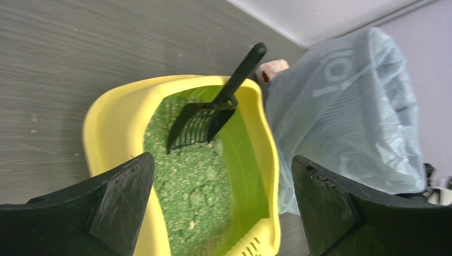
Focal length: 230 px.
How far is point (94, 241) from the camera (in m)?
0.081
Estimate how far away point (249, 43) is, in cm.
64.7
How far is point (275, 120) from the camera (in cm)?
41.9
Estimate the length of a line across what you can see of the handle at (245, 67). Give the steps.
Actual size ≈ 10.8 cm
Edges: (217, 105), (263, 44)
Apparent size = √((263 − 217)² + (105 − 44)²) = 76 px
